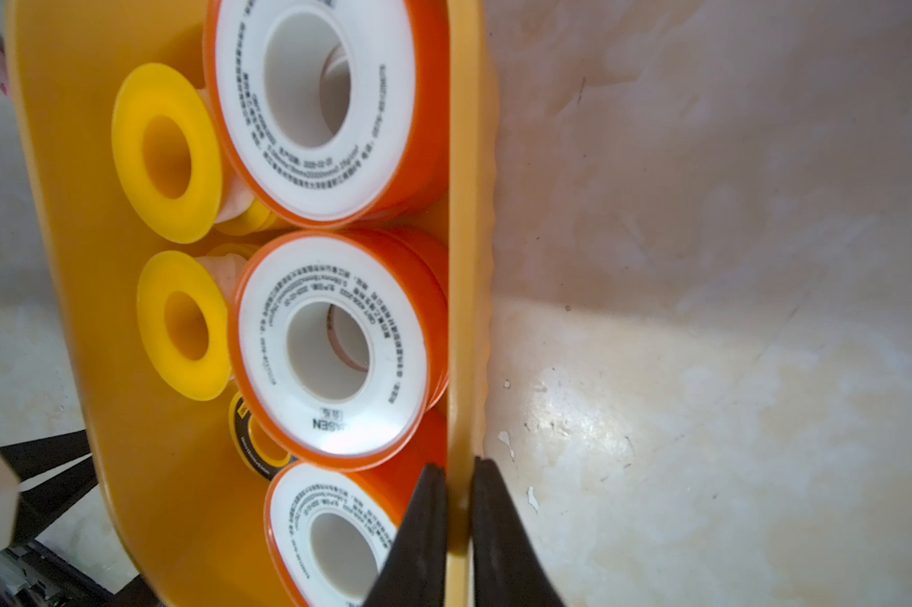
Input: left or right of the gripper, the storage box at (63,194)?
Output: Left.
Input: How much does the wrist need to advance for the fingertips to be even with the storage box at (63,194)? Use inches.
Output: 2.8 in.
